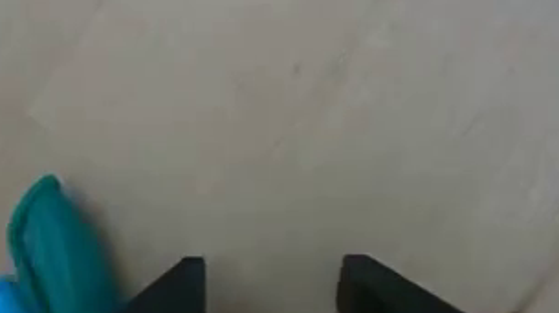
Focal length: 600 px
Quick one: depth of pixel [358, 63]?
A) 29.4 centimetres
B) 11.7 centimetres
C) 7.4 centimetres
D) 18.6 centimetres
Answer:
B)
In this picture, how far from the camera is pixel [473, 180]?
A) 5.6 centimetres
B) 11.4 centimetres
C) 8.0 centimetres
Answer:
B)
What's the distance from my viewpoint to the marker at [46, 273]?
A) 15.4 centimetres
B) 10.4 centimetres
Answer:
B)
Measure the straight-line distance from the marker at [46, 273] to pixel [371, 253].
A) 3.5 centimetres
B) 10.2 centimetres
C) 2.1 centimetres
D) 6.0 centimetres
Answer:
D)
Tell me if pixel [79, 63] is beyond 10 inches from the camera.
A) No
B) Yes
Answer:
A)
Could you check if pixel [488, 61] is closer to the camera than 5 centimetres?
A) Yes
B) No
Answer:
B)
